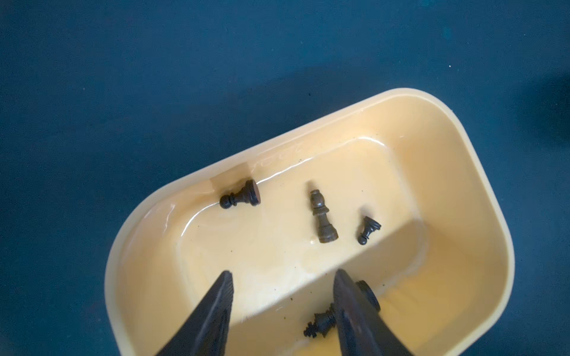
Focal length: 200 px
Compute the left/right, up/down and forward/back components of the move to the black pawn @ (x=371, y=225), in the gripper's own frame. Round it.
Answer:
8 centimeters to the right; 3 centimeters down; 8 centimeters forward
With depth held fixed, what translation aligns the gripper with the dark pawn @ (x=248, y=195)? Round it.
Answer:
3 centimeters to the left; 0 centimeters up
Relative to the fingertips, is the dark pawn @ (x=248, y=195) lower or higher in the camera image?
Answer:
higher
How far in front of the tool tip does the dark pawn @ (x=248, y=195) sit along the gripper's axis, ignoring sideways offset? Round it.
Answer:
approximately 7 centimeters
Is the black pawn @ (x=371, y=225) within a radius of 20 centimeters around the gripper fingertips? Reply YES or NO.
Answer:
YES
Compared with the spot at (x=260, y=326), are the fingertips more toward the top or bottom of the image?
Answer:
top
